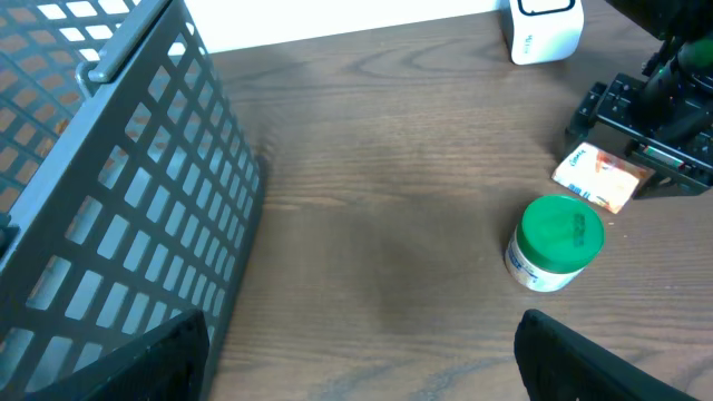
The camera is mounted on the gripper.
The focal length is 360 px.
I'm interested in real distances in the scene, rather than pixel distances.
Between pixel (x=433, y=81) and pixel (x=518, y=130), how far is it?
5.7 inches
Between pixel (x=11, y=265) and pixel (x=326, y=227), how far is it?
12.0 inches
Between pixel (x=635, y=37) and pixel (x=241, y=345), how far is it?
26.1 inches
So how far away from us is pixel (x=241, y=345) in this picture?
15.1 inches
